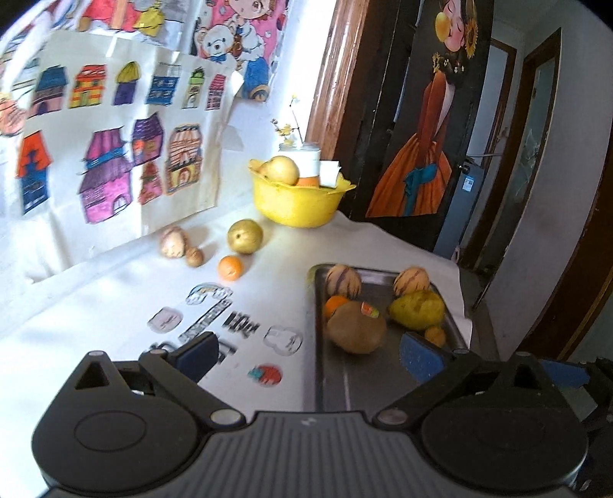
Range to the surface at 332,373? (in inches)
approx. 10.6 inches
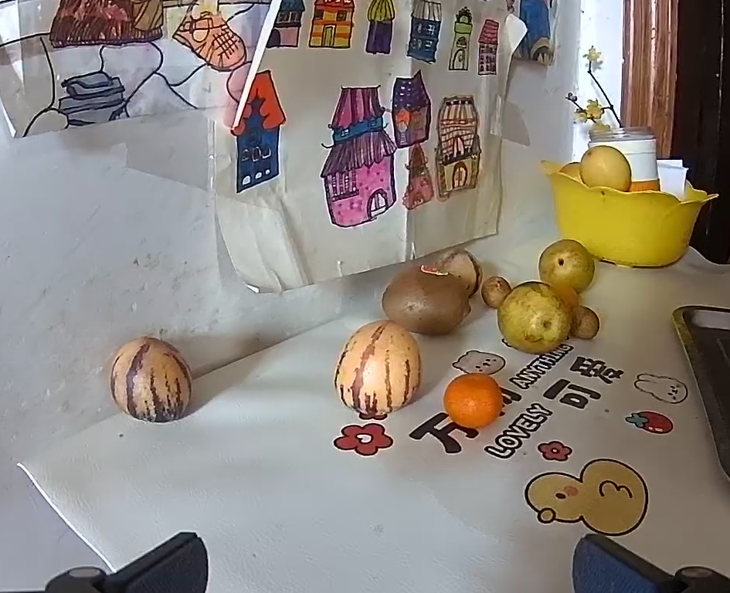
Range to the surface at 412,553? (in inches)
approx. 8.8 inches
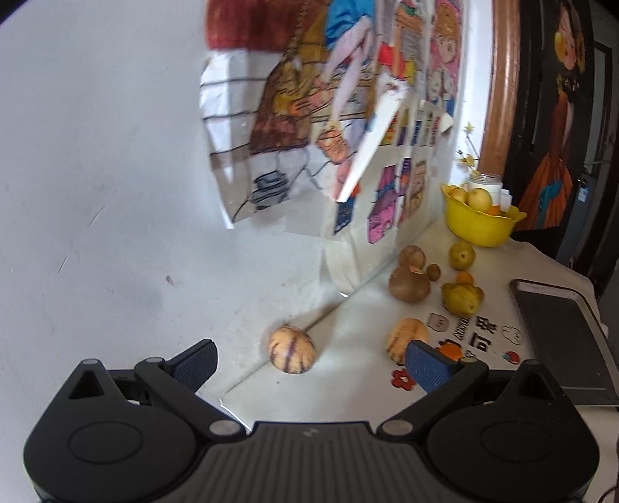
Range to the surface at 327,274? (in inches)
approx. 14.0 inches
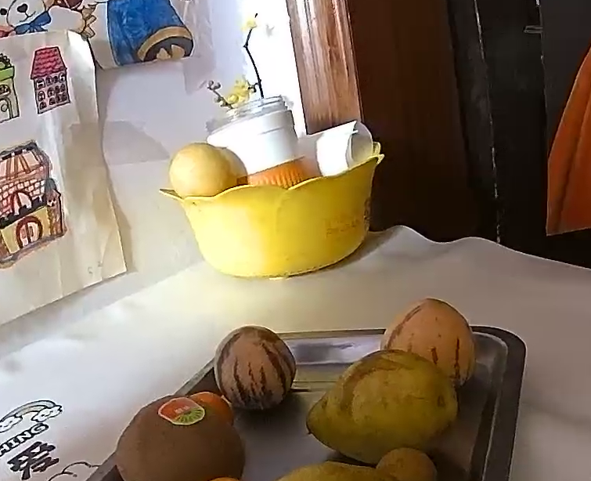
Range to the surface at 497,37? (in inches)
approx. 29.2 inches
